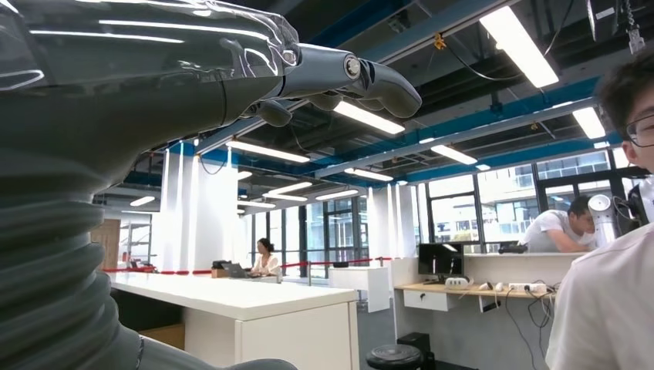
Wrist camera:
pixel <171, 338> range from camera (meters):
0.92
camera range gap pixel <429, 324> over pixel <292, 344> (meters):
2.37
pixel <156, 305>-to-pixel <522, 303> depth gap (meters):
1.33
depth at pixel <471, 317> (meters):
2.54
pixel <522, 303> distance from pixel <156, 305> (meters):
2.31
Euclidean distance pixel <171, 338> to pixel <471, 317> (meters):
2.31
